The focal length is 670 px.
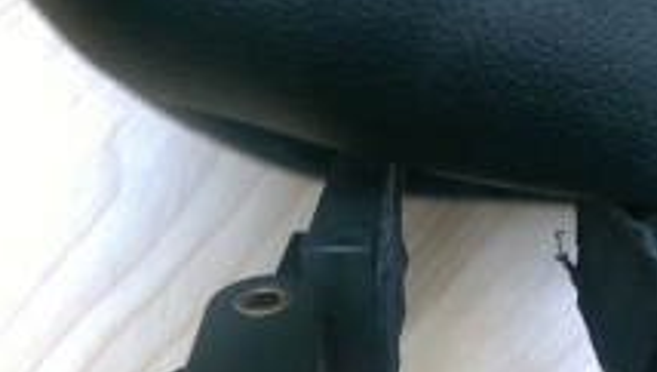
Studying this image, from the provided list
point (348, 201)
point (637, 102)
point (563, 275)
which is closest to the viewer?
point (637, 102)

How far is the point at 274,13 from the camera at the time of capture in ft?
0.239

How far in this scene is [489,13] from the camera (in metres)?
0.070

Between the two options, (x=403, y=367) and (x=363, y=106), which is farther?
(x=403, y=367)

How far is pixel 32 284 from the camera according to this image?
6.81 inches

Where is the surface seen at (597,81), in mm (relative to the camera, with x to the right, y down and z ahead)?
(30, -12, 70)

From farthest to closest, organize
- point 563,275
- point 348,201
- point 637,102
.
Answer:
point 563,275 > point 348,201 > point 637,102

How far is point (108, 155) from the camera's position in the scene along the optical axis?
0.574 ft

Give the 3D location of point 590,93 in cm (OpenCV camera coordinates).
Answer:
(2.9, -1.0, 7.1)

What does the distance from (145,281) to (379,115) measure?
0.109m

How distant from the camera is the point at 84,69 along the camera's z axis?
17.9cm

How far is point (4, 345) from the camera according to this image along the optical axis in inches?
6.77

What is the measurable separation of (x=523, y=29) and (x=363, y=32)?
17 millimetres

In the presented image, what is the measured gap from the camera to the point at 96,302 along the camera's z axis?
170 millimetres

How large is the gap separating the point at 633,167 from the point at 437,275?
0.294ft

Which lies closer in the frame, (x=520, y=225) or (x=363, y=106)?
(x=363, y=106)

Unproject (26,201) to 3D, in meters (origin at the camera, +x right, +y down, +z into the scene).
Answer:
(-0.071, 0.004, 0.176)

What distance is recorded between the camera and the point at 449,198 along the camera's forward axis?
163mm

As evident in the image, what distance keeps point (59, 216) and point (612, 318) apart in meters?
0.134

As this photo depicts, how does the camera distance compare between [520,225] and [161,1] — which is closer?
[161,1]

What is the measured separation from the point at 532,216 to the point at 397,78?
0.098 metres

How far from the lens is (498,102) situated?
0.239 feet

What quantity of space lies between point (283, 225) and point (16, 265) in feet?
0.210
